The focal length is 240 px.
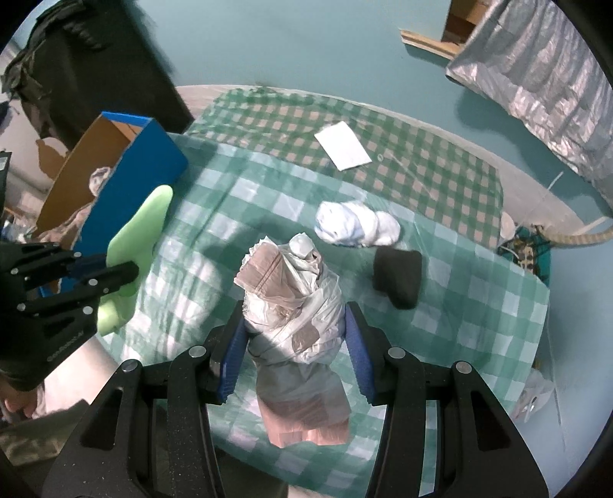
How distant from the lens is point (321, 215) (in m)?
0.245

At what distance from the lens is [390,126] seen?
0.660m

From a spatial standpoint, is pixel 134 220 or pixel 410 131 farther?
pixel 410 131

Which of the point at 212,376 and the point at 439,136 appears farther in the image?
the point at 439,136

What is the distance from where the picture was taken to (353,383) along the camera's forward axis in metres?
0.226

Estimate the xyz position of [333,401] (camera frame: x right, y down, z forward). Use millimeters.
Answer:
(19, 78, 101)

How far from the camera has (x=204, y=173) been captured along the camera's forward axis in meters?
0.326

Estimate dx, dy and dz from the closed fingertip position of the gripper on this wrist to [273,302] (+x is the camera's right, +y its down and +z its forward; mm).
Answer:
(-11, -13, -30)

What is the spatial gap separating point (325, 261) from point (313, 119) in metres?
0.658

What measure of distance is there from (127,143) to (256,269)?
49.5 cm

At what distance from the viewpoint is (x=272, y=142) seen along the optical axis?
29.15 inches

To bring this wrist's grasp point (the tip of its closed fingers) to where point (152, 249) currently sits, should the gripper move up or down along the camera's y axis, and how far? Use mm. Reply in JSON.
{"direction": "up", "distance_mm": 35}

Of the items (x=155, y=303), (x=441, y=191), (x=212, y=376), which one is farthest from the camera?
(x=441, y=191)

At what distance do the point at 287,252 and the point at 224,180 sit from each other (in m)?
0.247

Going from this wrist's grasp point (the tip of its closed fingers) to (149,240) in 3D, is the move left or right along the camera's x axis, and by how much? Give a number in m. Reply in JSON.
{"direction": "left", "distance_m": 0.115}

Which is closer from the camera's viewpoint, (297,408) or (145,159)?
(297,408)

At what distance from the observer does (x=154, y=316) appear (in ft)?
0.889

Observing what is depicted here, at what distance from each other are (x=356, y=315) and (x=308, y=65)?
31.52 inches

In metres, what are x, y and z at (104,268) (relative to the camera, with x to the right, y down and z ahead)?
(-0.153, 0.016, 0.142)

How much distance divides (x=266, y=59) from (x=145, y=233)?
79.3 centimetres

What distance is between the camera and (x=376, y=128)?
0.669 m

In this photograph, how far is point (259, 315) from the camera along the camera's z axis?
101mm

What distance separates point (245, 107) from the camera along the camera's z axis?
79.6 cm

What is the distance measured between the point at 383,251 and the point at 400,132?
0.632 m

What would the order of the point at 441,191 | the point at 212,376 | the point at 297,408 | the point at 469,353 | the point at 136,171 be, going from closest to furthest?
the point at 212,376 → the point at 297,408 → the point at 469,353 → the point at 136,171 → the point at 441,191

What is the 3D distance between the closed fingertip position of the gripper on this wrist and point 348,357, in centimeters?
14.6

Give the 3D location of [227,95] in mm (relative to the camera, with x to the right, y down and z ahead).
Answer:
(-285, -632, 801)
